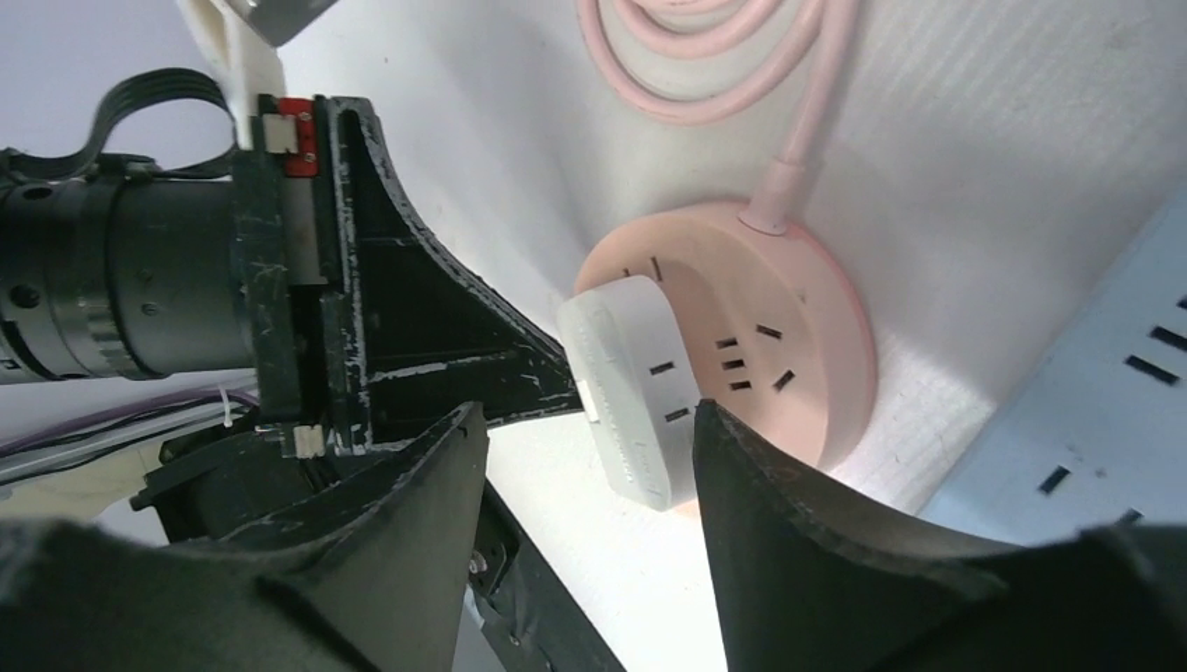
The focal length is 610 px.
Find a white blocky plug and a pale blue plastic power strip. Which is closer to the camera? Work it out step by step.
White blocky plug: at (630, 399), depth ≈ 16.4 cm
Pale blue plastic power strip: at (1106, 394), depth ≈ 11.0 cm
Comparison: 11.0 < 16.4
Answer: pale blue plastic power strip
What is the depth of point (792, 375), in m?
0.154
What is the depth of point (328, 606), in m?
0.060
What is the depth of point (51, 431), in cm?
56.5
